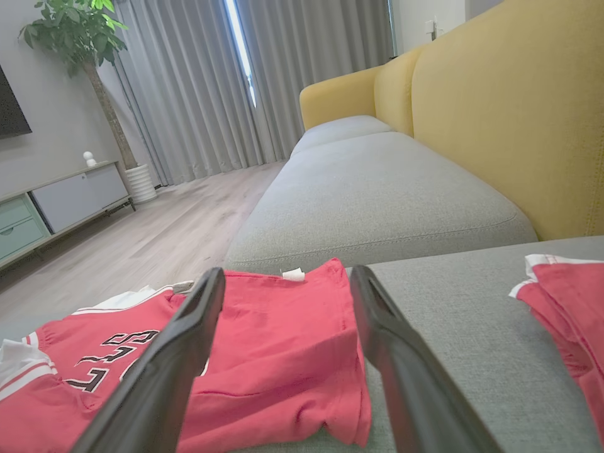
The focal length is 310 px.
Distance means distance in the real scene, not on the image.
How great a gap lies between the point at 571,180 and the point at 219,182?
313.2 centimetres

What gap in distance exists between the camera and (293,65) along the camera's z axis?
3.356 meters

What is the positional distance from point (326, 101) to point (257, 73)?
1.196 metres

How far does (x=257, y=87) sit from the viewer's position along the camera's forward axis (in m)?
3.455

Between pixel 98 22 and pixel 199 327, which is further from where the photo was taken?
pixel 98 22

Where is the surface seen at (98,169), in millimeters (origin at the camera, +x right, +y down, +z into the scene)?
(-1716, -484, 2539)

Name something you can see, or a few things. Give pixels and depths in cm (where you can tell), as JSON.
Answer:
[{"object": "garment", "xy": [283, 352]}, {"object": "potted plant", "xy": [75, 28], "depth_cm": 255.0}]

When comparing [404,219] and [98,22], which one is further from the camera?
[98,22]

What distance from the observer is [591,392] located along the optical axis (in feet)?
0.508

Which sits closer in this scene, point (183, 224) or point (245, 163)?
point (183, 224)

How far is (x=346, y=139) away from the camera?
1418 millimetres

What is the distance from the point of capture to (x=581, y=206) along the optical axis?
1.516 ft

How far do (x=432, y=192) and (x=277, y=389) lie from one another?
0.515m

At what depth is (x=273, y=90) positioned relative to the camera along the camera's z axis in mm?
3456

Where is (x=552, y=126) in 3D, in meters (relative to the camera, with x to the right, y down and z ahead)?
(0.374, -0.150, 0.485)

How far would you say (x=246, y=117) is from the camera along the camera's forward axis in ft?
11.750

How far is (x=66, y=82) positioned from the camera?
2.759m

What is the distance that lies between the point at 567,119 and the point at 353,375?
1.614 feet
